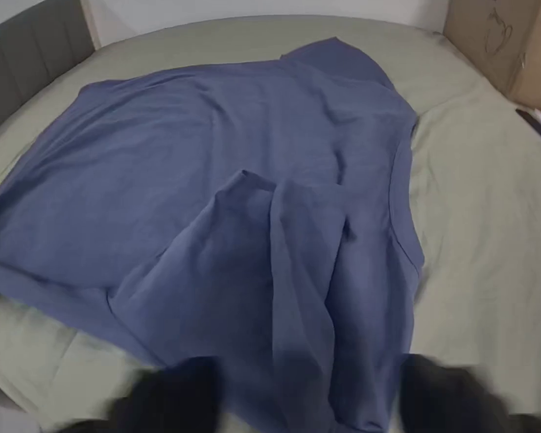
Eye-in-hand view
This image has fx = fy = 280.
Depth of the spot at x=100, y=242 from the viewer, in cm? 22.4 centimetres
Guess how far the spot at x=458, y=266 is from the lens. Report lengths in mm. 180 millimetres
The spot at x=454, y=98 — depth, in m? 0.361 metres
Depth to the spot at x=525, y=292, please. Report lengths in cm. 15.5 centimetres
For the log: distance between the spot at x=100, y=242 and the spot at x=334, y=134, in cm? 25.5 centimetres
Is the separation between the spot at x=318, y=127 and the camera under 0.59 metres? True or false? true
